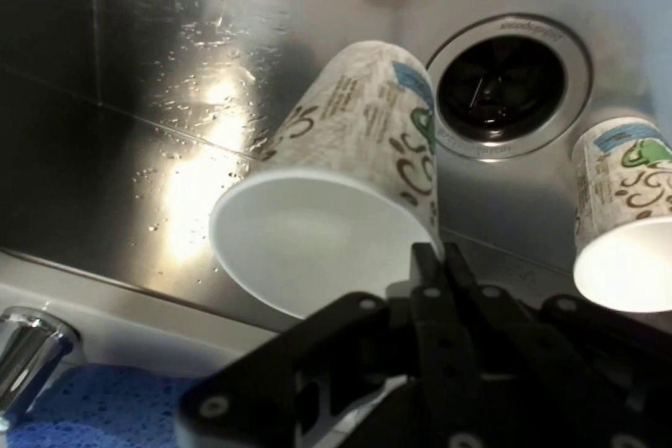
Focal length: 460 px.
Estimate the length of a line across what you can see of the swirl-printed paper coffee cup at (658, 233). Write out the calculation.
Real span ≈ 12.3 cm
Edge pixels: (657, 128), (660, 310)
Apparent span = √((660 - 657)² + (310 - 128)²) = 182 px
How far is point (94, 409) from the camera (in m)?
0.282
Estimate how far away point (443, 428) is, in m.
0.071
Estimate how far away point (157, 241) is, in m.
0.319
